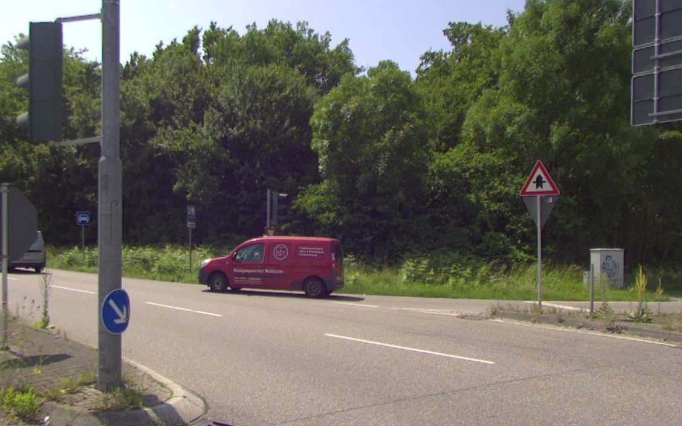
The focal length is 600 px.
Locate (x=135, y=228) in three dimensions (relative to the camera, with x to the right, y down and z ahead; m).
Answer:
(-10.91, 0.79, 31.01)

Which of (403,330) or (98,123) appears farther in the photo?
(98,123)

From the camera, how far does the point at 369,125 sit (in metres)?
25.8

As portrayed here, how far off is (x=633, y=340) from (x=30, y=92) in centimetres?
973

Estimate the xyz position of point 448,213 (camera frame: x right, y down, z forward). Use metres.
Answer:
(4.87, 0.02, 28.12)

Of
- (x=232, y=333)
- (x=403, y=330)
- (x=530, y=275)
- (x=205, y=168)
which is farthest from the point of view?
(x=205, y=168)

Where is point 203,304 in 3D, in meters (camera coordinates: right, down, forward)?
(-3.28, 2.09, 14.00)

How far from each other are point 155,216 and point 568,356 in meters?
26.5

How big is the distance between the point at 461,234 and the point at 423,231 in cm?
167

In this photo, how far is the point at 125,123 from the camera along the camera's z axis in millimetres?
31431

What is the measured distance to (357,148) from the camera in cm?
2652

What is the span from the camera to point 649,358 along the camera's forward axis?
8.55 metres

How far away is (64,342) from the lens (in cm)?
745

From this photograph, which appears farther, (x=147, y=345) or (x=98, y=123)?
(x=98, y=123)

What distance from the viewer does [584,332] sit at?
10850mm

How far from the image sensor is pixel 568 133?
90.0 feet

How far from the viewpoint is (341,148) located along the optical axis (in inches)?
1072

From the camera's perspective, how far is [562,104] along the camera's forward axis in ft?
91.2

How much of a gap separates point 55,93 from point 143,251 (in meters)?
20.7

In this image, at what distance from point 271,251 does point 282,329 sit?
7918 millimetres

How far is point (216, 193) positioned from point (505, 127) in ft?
46.0

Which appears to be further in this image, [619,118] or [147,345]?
[619,118]

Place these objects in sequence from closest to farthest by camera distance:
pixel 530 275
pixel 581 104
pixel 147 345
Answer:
1. pixel 147 345
2. pixel 530 275
3. pixel 581 104
